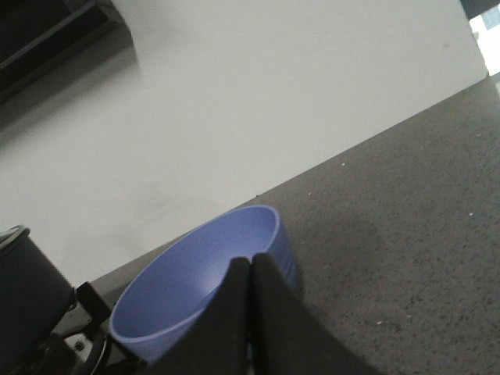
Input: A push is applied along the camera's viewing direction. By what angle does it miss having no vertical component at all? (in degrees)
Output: 16
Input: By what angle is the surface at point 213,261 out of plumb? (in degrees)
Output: 17
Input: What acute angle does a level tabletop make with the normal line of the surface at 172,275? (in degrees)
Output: 16
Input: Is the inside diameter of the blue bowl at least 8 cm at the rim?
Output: Yes.
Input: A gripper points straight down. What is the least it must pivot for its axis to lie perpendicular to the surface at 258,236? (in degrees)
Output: 72
